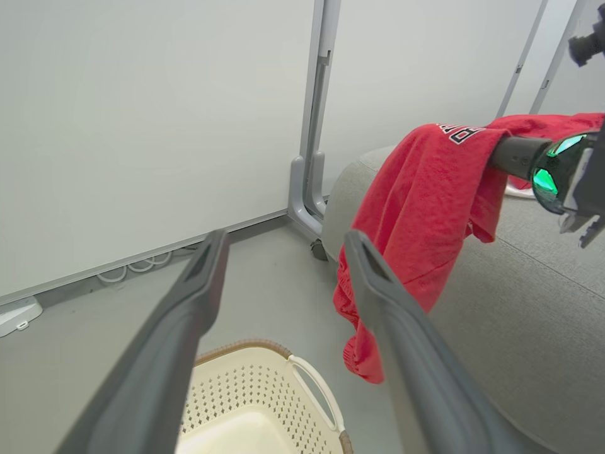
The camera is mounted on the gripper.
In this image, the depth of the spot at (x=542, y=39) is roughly 121 centimetres.
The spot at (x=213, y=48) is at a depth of 57 centimetres.
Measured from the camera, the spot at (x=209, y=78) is 60 centimetres away.
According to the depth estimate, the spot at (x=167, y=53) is 53 centimetres from the camera.
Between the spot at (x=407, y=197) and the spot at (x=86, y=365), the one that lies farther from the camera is the spot at (x=86, y=365).
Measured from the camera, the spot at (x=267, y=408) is 50 centimetres away.
